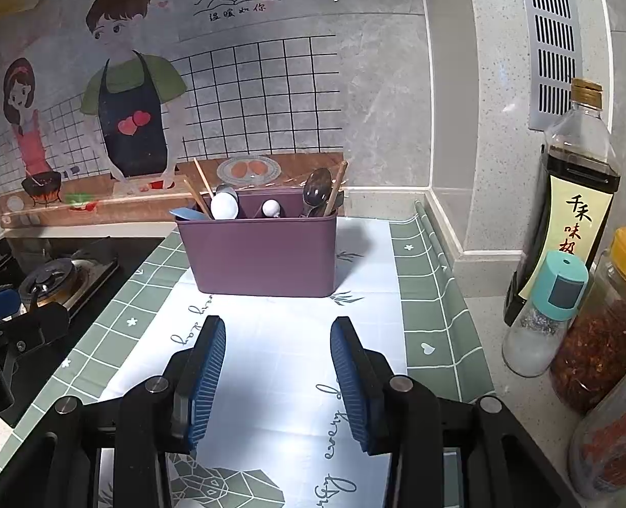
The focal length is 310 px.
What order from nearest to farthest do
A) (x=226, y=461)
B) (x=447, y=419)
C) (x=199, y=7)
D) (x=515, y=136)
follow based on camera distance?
(x=447, y=419) < (x=226, y=461) < (x=515, y=136) < (x=199, y=7)

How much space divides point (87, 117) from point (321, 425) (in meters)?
0.691

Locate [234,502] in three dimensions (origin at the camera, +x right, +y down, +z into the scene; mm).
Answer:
(-52, 188, 175)

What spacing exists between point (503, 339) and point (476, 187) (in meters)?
0.167

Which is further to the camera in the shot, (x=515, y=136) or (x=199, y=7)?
(x=199, y=7)

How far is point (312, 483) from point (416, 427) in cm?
18.5

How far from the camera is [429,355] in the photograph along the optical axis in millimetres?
288

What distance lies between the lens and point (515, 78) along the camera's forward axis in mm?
226

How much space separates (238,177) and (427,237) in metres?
0.335

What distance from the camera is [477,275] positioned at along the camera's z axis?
0.337m

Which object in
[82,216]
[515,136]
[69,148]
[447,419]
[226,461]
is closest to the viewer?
[447,419]

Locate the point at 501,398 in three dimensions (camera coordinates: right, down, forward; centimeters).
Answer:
(18.0, 13.4, 23.3)

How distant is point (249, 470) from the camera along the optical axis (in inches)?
7.86

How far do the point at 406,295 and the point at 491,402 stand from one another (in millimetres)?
304

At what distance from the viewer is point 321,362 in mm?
295

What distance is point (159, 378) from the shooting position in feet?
0.250

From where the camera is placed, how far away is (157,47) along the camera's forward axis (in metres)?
0.407

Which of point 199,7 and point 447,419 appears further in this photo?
point 199,7

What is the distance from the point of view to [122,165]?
54.5cm

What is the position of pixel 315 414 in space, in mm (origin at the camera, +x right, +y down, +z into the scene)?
(5, 138, 245)

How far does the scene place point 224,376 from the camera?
283mm

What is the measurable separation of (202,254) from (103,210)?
0.429m

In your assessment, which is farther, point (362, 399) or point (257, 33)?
point (257, 33)
